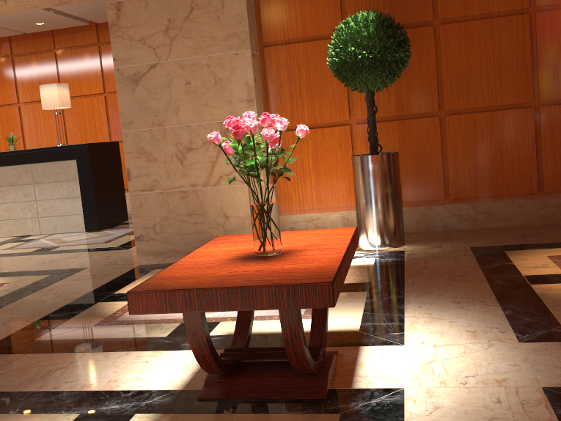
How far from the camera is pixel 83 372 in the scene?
3.04 metres

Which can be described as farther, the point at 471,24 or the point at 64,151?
the point at 64,151

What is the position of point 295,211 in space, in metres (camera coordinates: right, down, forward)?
(0.15, 0.01, 6.27)

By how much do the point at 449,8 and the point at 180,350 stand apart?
13.3ft

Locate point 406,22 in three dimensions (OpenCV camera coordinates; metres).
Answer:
(1.12, -1.68, 5.83)

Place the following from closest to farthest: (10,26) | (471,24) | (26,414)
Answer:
(26,414), (471,24), (10,26)

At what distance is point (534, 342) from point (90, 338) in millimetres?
2297

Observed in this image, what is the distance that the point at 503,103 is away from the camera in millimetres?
5775

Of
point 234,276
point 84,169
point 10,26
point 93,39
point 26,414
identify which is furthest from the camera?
point 93,39

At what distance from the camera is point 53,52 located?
1062 centimetres

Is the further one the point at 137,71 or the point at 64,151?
the point at 64,151

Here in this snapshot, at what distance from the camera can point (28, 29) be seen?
31.6ft

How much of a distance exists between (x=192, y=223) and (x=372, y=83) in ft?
6.94

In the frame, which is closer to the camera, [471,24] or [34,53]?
[471,24]

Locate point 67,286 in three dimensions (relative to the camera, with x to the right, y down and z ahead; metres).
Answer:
(-1.68, 0.60, 5.08)

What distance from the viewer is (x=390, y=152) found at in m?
5.60

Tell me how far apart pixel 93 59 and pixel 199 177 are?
215 inches

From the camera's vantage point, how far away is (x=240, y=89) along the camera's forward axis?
587 centimetres

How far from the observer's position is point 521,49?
5.69 metres

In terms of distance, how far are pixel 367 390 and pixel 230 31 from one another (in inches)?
160

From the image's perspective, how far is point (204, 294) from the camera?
2196mm

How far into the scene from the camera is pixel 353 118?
238 inches

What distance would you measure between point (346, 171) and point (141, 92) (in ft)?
6.73
